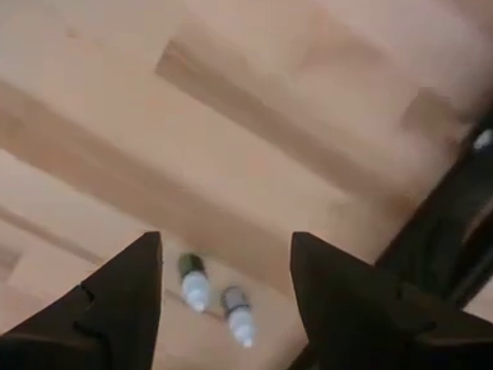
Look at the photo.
How distant is the tiny white-capped bottle seen at 195,288 from the gripper fingertips? (in millimetres) A rough figure will do.

166

